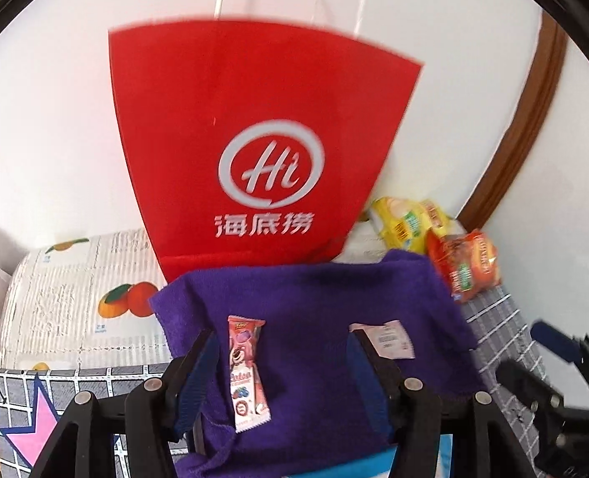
pixel <334, 168> z-depth ... 21.5cm
camera-to-red paper bag at <262, 146> distance ... 18.0cm
camera-to-small pale pink packet at <391, 339> distance ... 25.7cm
camera proximity the purple cloth at <320, 313> vs pixel <371, 347> ... Pixel <371, 347>
